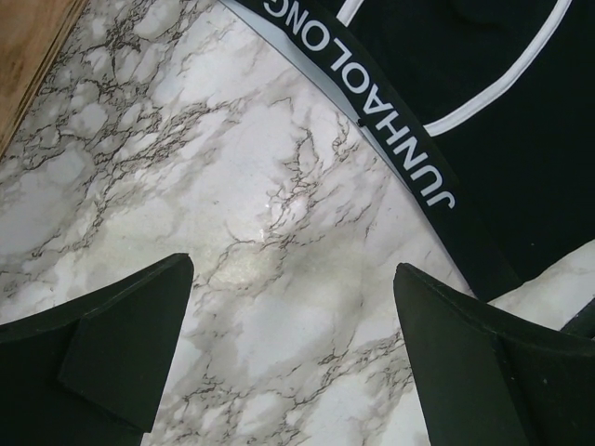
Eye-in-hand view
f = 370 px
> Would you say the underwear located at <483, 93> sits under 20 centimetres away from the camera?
no
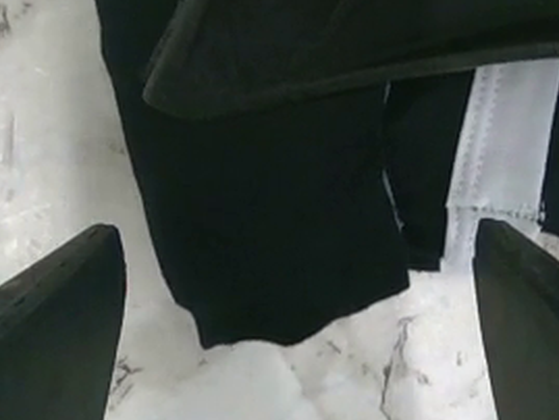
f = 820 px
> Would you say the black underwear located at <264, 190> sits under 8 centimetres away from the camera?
no
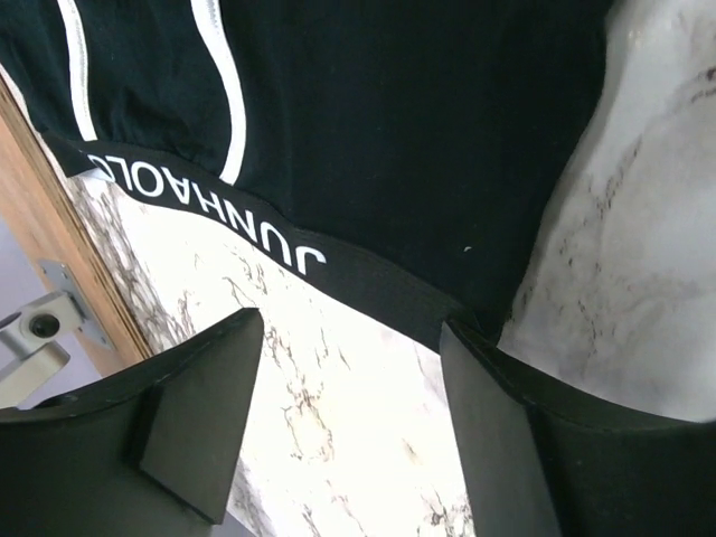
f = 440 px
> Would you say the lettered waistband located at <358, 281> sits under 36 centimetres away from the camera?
yes
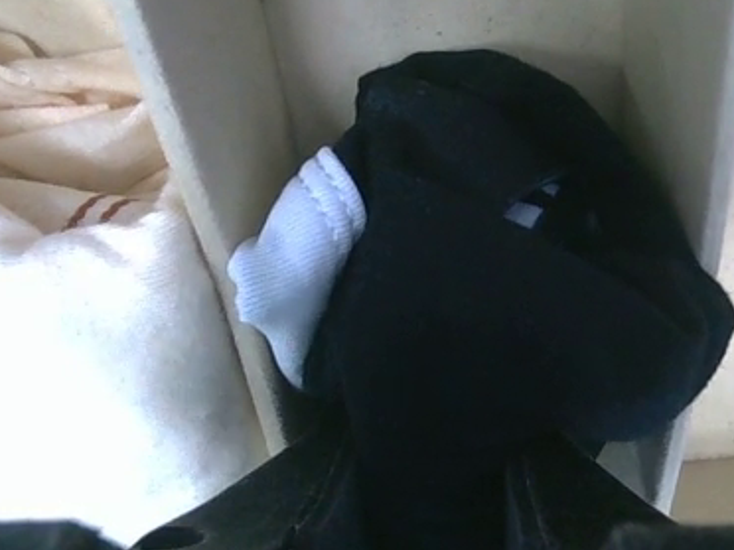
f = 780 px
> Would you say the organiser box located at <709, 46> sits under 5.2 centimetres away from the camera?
no
